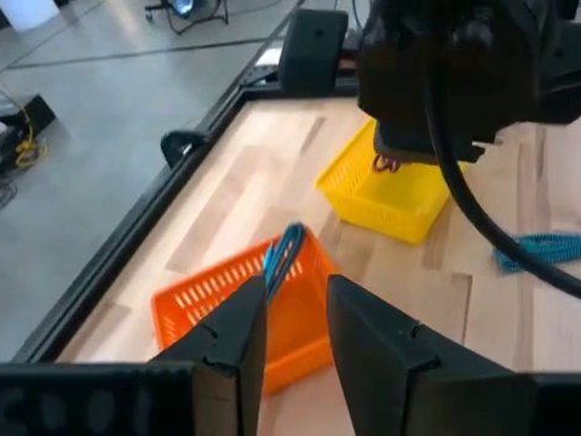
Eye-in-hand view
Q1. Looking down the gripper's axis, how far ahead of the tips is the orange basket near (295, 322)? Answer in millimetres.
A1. 201

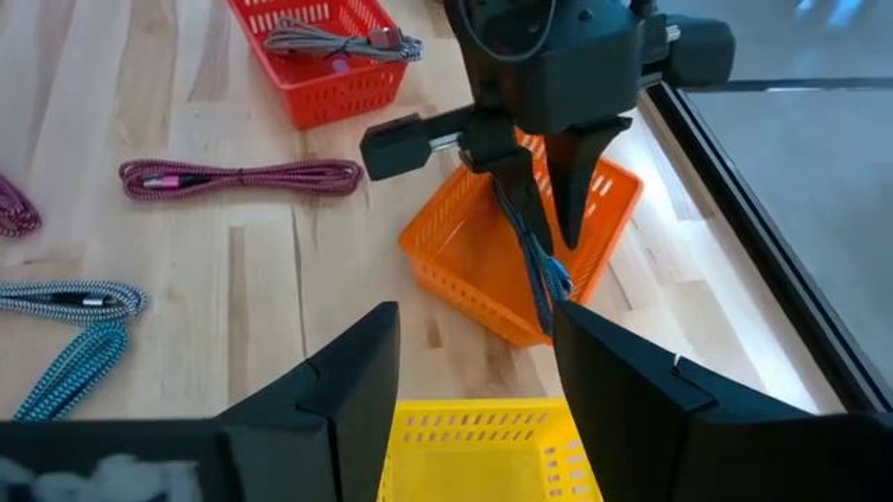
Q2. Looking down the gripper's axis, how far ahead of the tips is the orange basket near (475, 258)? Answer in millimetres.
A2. 215

